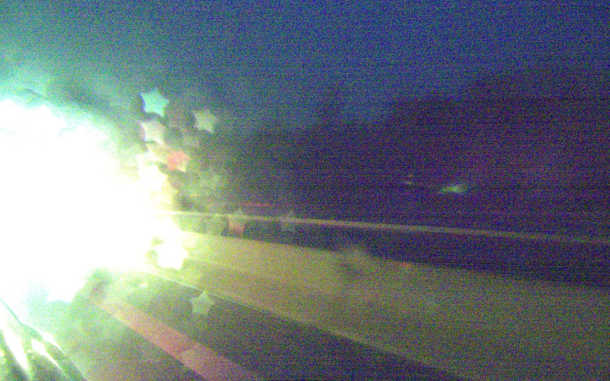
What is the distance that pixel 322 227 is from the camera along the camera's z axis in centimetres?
584

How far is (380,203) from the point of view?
90.4ft

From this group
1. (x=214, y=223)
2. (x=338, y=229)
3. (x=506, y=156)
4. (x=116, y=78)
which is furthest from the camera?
(x=506, y=156)

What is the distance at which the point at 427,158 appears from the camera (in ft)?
105

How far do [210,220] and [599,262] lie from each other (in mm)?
7364

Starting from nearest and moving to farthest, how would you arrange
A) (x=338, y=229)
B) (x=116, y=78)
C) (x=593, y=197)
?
1. (x=116, y=78)
2. (x=338, y=229)
3. (x=593, y=197)

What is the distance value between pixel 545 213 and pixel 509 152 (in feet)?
35.6

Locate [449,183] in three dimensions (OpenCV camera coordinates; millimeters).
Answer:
(18704, -703, 39835)

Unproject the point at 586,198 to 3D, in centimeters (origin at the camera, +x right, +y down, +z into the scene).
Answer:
(1924, 58, 2133)

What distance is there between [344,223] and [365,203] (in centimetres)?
2354

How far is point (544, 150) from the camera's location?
27110mm

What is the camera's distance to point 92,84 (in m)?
1.26

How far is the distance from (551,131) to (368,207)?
16.5 meters

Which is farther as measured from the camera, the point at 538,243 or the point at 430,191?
the point at 430,191

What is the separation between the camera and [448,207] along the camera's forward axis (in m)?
20.0

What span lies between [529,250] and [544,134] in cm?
3009

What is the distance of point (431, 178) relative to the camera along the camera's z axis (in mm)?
32585

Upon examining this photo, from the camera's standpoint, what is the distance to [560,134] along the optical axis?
82.7 ft

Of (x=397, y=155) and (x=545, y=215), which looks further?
(x=397, y=155)

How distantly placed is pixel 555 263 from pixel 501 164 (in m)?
26.8

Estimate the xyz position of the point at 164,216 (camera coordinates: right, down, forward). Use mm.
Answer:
(-4221, 810, 9869)

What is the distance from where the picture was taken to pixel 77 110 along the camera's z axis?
1.16 metres
